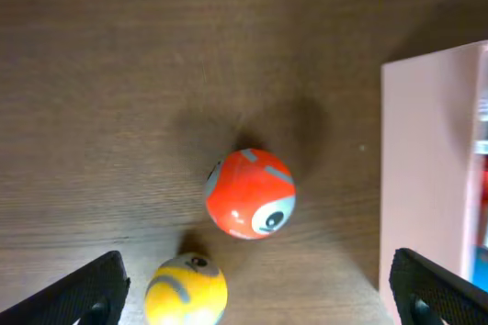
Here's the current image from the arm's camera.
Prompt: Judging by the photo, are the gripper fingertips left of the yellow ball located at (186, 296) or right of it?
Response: right

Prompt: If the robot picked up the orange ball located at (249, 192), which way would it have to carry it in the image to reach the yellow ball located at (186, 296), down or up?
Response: down

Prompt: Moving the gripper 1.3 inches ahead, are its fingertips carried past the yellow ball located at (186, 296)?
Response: no

